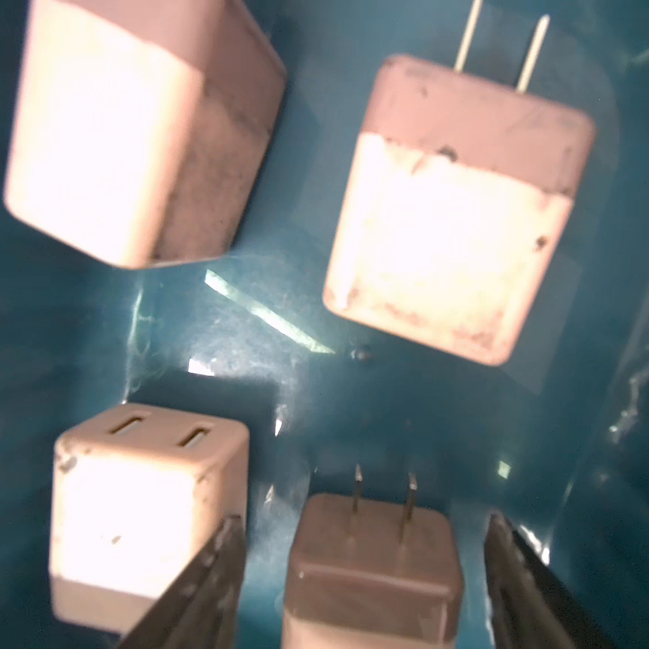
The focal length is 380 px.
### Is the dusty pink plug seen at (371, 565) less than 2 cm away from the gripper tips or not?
Yes.

